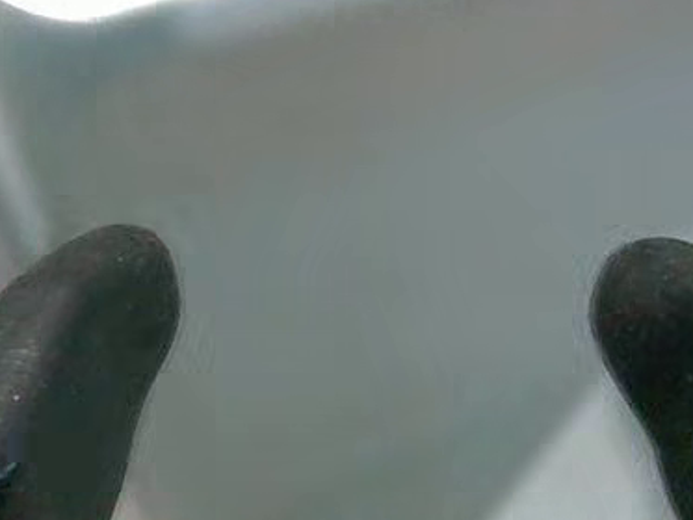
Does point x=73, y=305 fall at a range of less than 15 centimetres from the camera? yes
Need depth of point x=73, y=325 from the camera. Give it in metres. 0.071 metres
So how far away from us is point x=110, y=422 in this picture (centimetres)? 8.2 centimetres
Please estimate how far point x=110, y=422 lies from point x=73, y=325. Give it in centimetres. 1.6 centimetres
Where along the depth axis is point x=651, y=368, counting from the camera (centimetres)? 9.1 centimetres
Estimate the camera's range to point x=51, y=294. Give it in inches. 2.9 inches
